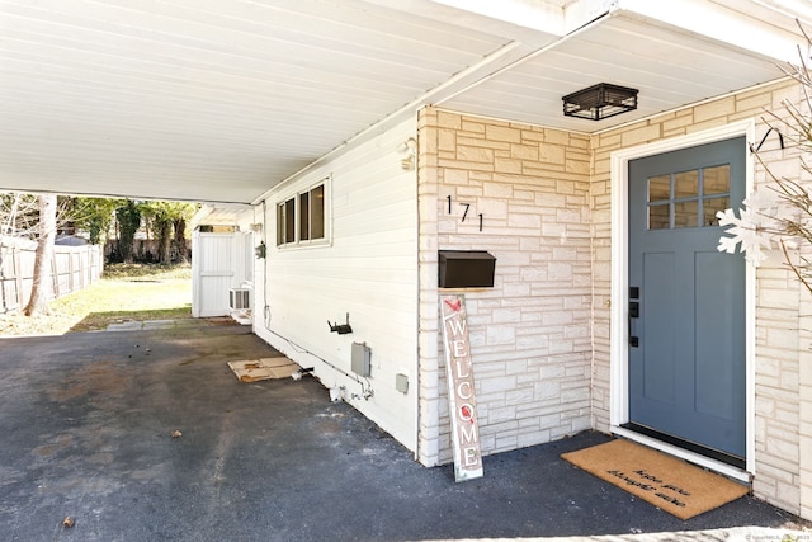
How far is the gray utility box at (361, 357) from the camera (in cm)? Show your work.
Endpoints: (361, 342), (360, 376)
Actual size ≈ 31.9 cm
Size in pixels = √((361 - 360)² + (376 - 342)²) = 34 px
Focal length ≈ 490 px
Depth = focal length × actual size / size in pixels = 490 × 31.9 / 34 = 459.7 cm
